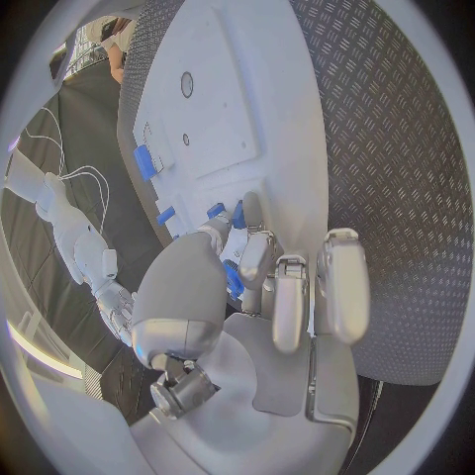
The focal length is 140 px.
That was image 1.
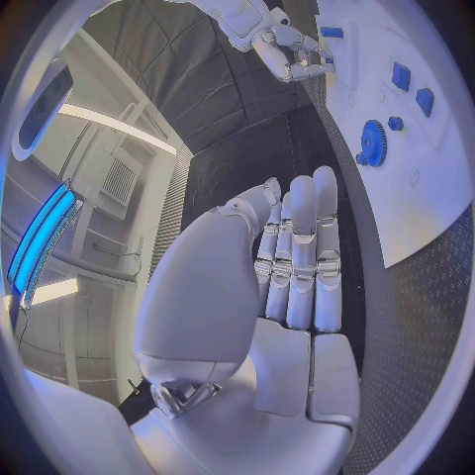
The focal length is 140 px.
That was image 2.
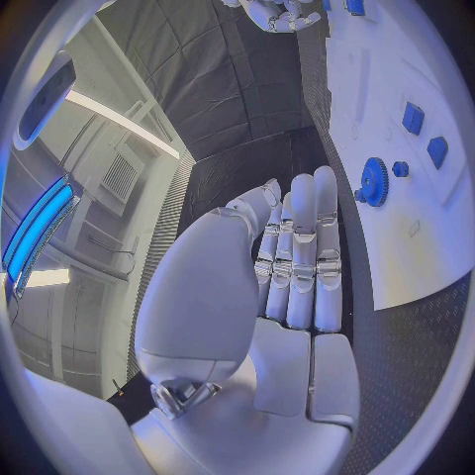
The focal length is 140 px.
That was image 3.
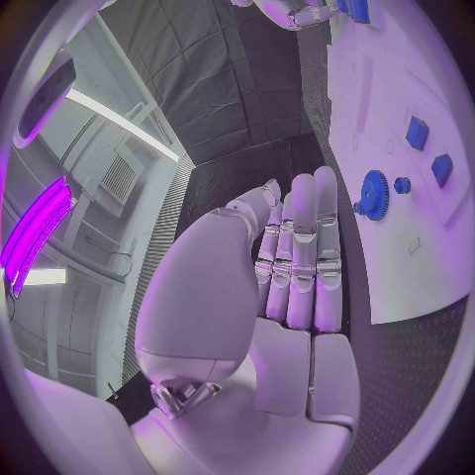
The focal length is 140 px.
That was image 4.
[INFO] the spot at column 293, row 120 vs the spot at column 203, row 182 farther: spot at column 203, row 182
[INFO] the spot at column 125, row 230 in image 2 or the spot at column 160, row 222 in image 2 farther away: spot at column 125, row 230 in image 2
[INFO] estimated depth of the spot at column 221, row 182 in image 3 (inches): 43
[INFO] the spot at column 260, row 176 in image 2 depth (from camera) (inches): 35
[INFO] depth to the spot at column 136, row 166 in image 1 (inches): 15
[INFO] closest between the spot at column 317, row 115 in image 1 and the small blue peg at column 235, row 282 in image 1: spot at column 317, row 115 in image 1
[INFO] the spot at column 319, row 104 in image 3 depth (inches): 12
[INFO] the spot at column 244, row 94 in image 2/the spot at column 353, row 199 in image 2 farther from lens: spot at column 244, row 94 in image 2
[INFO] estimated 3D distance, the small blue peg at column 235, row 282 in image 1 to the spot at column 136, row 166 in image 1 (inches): 19
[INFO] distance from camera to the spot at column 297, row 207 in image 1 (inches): 4
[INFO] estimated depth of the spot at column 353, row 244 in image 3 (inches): 9
